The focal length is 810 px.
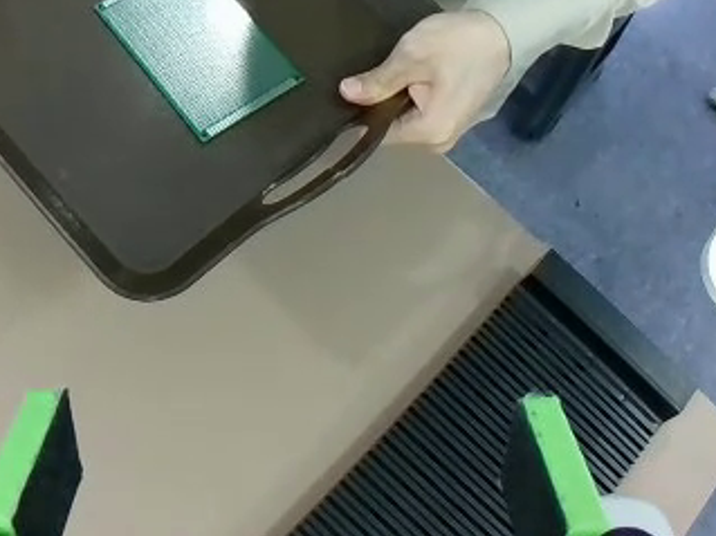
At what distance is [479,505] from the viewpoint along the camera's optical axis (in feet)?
2.04

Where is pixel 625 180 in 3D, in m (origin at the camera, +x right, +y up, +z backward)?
(0.619, 0.191, -1.786)

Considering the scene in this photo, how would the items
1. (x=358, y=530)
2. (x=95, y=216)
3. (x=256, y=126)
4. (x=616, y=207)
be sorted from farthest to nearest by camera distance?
(x=616, y=207) > (x=358, y=530) > (x=256, y=126) > (x=95, y=216)

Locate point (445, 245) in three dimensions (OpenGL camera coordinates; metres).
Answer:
(0.076, 0.019, -0.700)

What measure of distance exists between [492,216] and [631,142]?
4.103 feet

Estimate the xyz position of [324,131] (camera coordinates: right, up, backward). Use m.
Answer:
(-0.022, 0.093, -0.543)

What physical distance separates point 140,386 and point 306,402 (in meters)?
0.13

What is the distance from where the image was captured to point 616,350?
2.160 feet

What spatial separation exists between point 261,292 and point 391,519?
0.690 ft

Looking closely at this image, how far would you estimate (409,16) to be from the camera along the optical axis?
0.58m

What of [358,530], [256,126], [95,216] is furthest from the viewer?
[358,530]

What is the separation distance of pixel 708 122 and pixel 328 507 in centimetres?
166.2

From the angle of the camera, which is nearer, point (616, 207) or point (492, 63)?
point (492, 63)

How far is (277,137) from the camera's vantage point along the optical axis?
0.53m

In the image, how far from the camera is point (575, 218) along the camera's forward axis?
173.3 centimetres

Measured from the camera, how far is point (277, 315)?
0.65 m

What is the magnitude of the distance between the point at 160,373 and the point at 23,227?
0.17 m

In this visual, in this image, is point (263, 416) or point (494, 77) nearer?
point (494, 77)

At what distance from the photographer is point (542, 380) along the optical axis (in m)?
0.66

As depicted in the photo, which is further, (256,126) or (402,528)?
(402,528)

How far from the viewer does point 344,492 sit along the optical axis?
1.980 feet

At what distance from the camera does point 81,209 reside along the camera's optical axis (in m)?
0.48

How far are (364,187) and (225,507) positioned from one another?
0.30m
